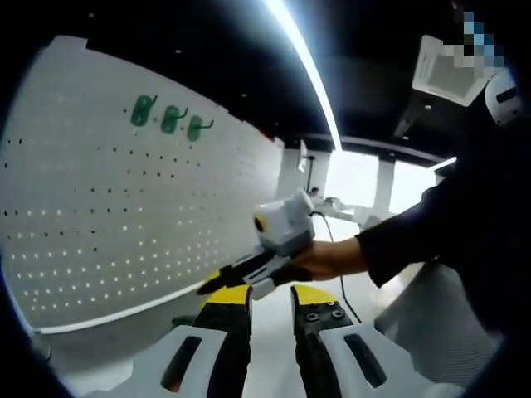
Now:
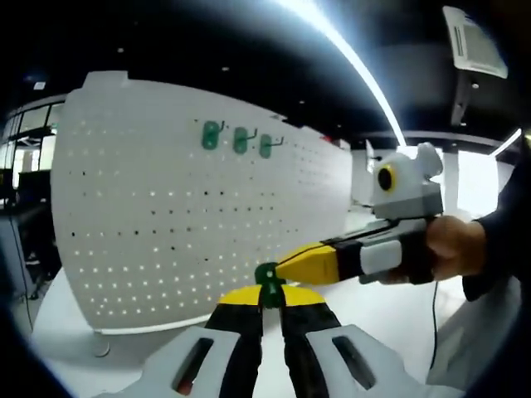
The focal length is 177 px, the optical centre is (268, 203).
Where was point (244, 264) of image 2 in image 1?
[167, 251]
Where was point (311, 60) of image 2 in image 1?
[265, 57]
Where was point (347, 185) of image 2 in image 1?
[274, 181]
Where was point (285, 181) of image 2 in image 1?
[211, 167]
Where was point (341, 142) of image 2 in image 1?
[275, 139]
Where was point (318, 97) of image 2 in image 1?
[261, 93]
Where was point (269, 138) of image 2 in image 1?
[199, 120]
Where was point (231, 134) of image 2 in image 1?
[162, 112]
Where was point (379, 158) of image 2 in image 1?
[312, 158]
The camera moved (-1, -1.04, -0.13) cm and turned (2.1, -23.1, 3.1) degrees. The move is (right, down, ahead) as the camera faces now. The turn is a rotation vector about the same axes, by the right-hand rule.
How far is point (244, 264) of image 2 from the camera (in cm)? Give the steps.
In image 1: (167, 251)
Lens distortion: too large to triangulate
Depth by eye: about 30.2 cm
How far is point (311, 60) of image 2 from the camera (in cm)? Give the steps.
In image 1: (265, 57)
Lens distortion: too large to triangulate
Depth by eye: about 187.5 cm
